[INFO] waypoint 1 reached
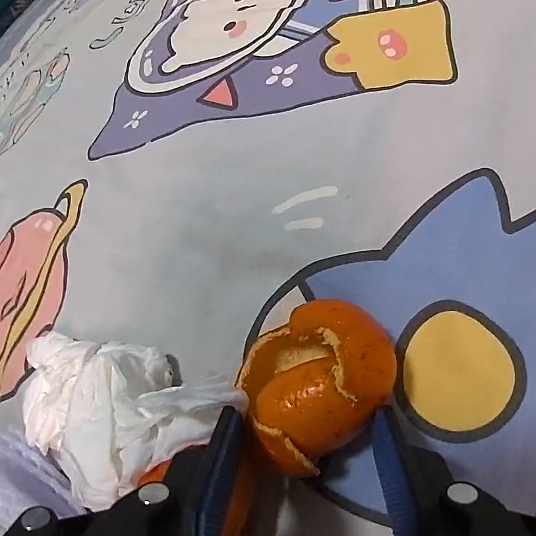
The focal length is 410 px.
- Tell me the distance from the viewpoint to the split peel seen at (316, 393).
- 4.4 inches
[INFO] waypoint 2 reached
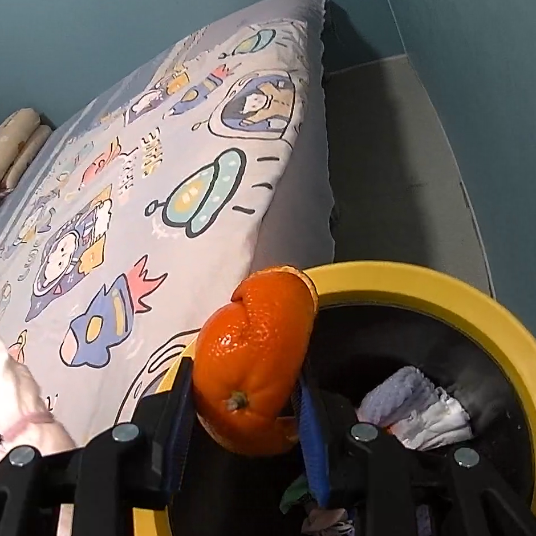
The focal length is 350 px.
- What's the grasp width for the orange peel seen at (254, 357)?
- 1.4 inches
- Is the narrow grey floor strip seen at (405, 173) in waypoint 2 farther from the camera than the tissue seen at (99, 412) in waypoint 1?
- Yep
